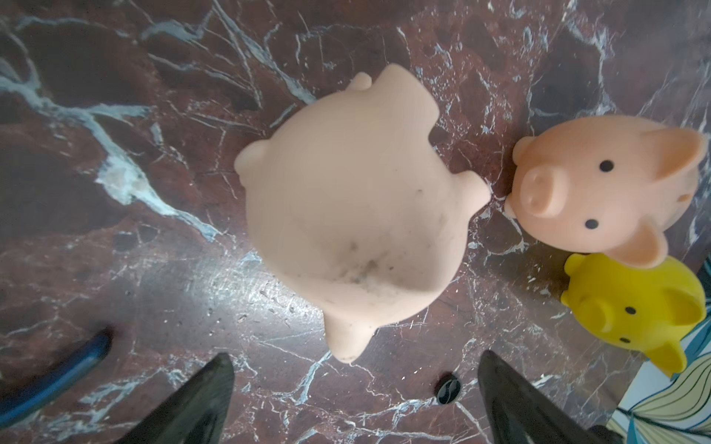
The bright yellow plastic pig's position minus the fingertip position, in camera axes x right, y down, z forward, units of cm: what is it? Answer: [28.6, 3.1, 15.4]
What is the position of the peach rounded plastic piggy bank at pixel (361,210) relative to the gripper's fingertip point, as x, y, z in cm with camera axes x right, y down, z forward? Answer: [0.2, -5.4, -0.7]
